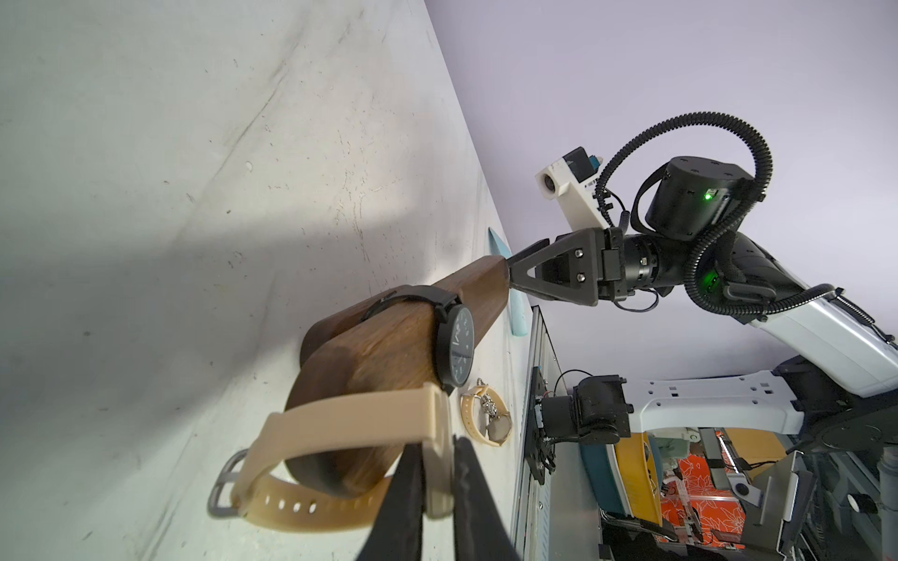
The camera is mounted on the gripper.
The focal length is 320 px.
Would the beige watch at (338,429) need a longer hook than the tan-strapped watch at (481,394) to pull it in to the camera?
=> no
In a depth map where nearer surfaces are rendered brighter, which of the tan-strapped watch at (481,394) or the black watch at (453,341) would appear darker?
=> the tan-strapped watch
If the tan-strapped watch at (481,394) were slid left in the camera's view with the gripper held still, would the two get closer?
=> yes
To bring the tan-strapped watch at (481,394) into the middle of the view after focusing on the beige watch at (338,429), should I tell the operator to pan right or left?
=> right
Would a camera move just long enough to touch the beige watch at (338,429) be too short to touch the black watch at (453,341)?
=> yes
